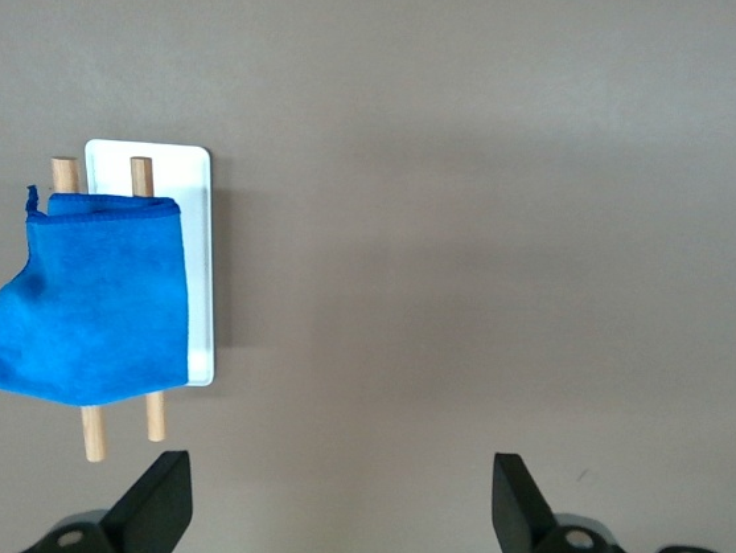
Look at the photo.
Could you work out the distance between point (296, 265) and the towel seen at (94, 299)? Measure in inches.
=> about 7.9 inches
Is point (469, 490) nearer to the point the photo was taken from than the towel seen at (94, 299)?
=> no
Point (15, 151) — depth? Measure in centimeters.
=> about 45.9 centimeters
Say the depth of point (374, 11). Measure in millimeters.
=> about 458 millimeters
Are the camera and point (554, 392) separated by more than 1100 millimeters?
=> no
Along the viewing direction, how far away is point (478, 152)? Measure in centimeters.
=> about 50.3 centimeters
